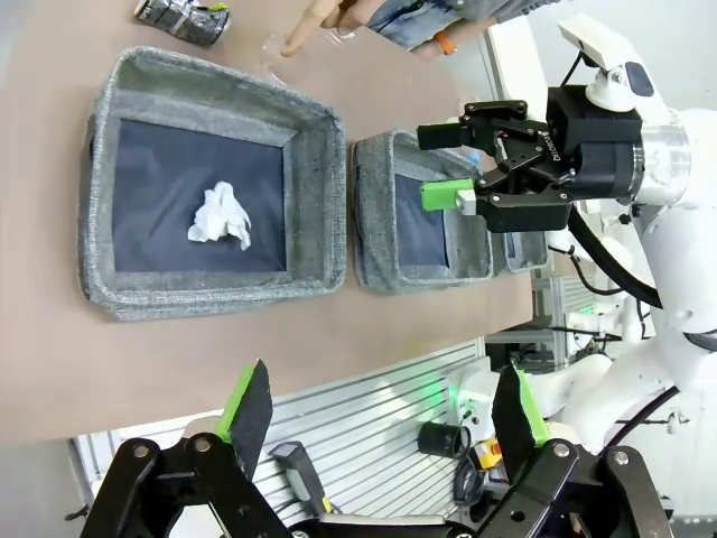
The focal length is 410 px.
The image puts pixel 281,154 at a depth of 19.4 inches.
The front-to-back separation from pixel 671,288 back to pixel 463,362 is 30.8 inches.
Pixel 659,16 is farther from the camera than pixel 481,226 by 30.3 inches.
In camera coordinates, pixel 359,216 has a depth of 22.5 inches.
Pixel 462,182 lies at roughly 10.9 inches from the camera.
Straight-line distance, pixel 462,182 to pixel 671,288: 8.7 inches.
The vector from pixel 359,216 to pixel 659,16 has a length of 94.8 inches.
